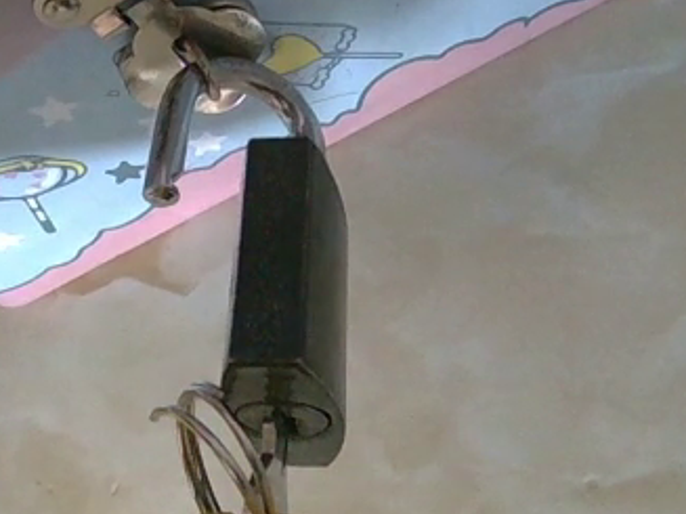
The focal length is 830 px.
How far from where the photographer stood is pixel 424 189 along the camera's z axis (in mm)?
149

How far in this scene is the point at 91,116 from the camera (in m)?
0.13

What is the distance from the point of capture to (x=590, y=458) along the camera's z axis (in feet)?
0.41

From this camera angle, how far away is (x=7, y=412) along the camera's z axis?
172 mm

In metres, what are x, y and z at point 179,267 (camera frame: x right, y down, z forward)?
(-0.033, 0.002, 0.165)

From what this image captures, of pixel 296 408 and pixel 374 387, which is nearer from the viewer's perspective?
pixel 296 408

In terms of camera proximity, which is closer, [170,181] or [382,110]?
[170,181]

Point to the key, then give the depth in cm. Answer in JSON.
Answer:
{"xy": [271, 496], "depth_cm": 8.9}

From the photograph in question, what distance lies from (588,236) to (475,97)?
33 mm

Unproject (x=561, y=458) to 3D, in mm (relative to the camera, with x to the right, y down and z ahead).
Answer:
(32, 30, 127)

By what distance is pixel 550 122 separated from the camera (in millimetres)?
143

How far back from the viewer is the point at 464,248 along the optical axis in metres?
0.14

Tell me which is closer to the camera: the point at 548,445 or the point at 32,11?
the point at 32,11

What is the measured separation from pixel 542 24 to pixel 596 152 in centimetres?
2.5

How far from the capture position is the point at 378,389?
141mm

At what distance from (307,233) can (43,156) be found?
0.214ft

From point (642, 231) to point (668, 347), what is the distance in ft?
0.06

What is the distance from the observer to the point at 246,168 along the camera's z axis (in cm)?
9.4
